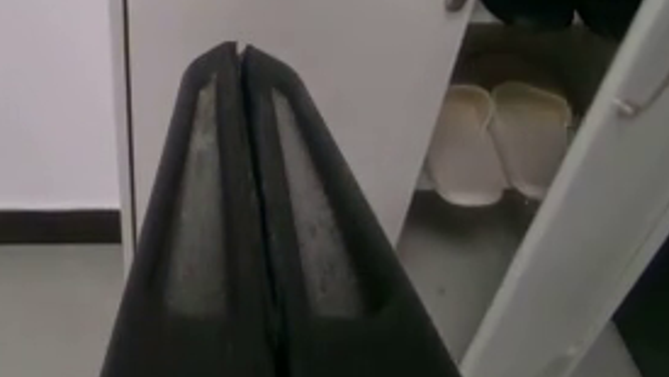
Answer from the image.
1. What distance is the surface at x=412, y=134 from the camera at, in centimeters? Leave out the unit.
73.3
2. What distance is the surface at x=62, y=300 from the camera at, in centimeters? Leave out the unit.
115.7
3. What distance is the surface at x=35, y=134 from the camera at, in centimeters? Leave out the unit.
104.8
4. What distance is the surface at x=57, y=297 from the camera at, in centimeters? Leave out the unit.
115.8
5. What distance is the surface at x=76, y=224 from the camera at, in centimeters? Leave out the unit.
119.0
